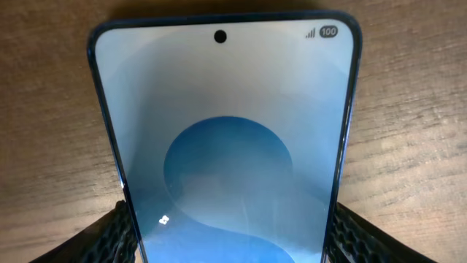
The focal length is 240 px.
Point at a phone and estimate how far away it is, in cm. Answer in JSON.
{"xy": [226, 88], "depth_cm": 6.8}
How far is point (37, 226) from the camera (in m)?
0.10
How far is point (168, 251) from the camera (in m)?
0.09
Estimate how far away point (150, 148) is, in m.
0.07
